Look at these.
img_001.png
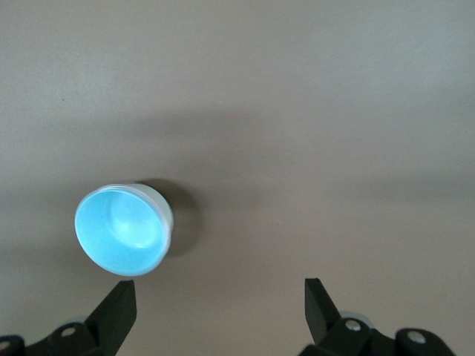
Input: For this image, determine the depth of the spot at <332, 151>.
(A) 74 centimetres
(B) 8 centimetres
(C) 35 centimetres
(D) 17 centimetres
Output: (C)
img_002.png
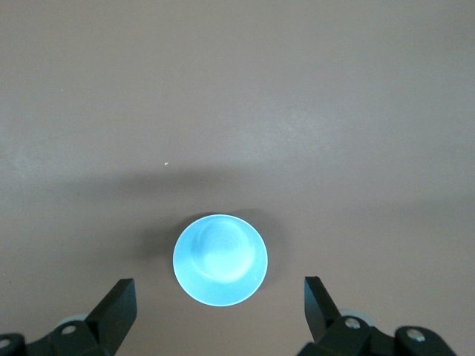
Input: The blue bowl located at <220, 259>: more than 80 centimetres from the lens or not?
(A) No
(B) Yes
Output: (A)
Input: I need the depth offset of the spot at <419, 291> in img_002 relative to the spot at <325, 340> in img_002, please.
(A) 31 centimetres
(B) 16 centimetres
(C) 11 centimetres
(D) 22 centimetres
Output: (A)
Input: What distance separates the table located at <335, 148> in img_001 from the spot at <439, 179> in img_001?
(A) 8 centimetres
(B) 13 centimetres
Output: (B)
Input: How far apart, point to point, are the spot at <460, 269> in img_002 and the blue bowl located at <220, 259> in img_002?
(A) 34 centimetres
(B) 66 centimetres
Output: (A)
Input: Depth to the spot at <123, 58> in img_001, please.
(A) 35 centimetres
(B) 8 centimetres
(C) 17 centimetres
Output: (A)
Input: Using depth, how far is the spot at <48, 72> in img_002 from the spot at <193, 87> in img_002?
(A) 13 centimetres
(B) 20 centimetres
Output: (B)
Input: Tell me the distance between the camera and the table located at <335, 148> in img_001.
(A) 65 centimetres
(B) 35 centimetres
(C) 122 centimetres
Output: (B)
